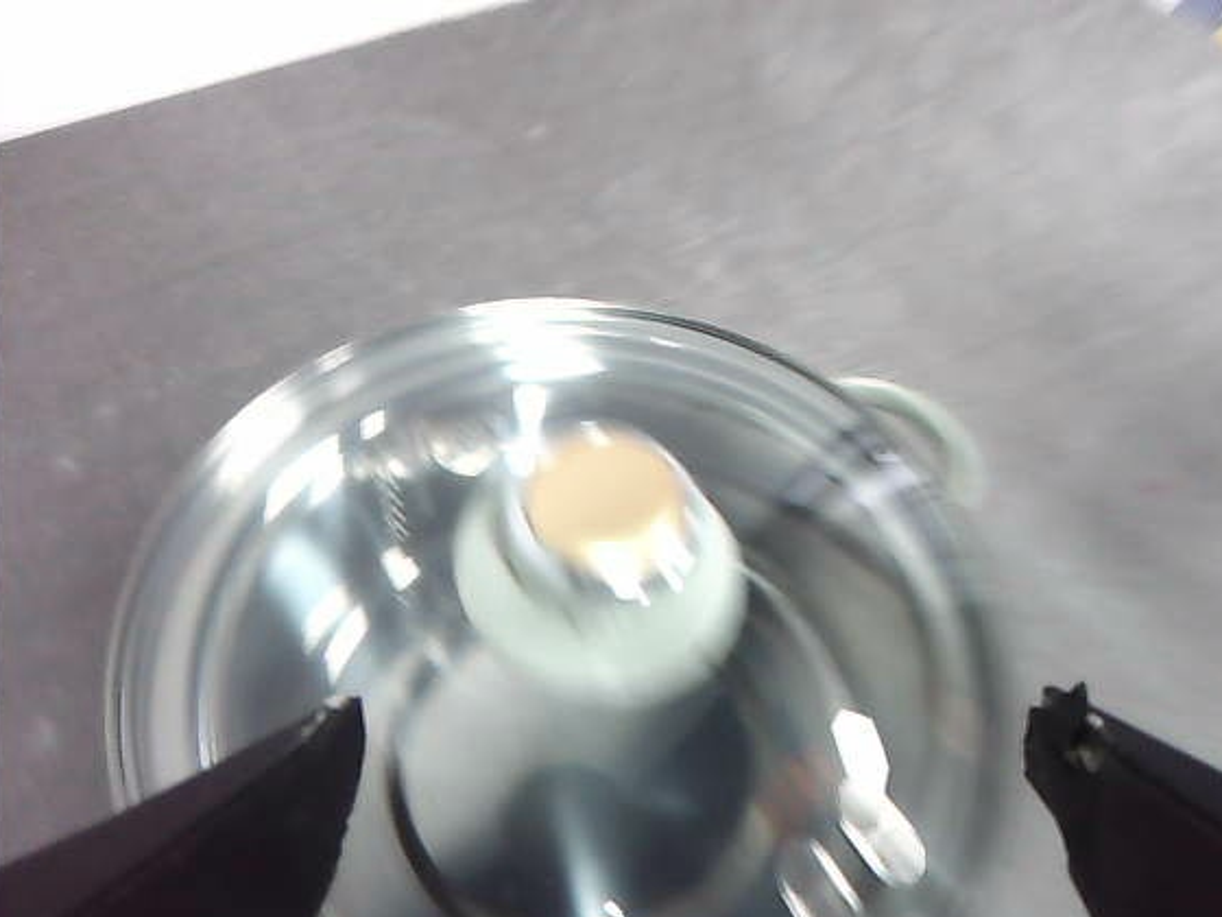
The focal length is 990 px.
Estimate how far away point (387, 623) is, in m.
0.331
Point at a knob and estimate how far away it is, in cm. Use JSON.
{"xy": [603, 549], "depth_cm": 22.9}
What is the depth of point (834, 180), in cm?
64.2
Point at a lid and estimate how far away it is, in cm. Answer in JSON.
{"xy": [557, 658], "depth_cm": 24.2}
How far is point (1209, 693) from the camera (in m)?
0.458
